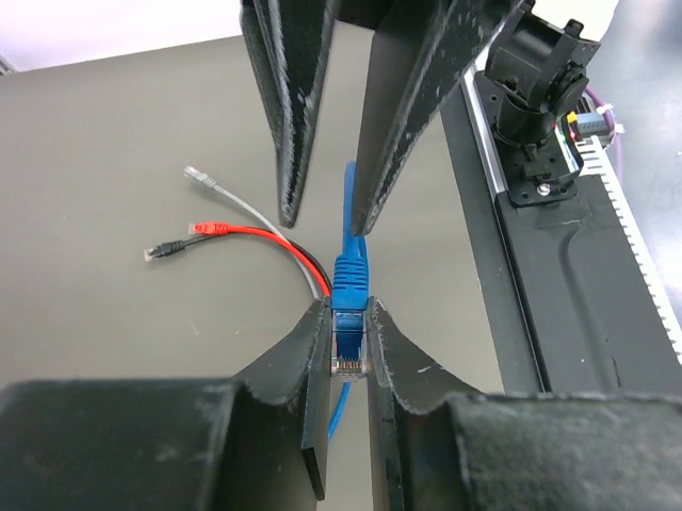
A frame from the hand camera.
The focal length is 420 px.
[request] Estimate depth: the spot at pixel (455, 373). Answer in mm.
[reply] 391 mm.
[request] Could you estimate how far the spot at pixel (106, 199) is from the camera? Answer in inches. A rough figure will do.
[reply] 20 in.
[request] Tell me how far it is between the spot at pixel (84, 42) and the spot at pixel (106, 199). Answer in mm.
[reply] 335 mm.
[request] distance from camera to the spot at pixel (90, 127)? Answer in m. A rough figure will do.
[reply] 0.57 m.
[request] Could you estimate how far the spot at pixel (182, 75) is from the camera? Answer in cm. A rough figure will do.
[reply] 60 cm.
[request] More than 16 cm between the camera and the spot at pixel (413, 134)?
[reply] No.
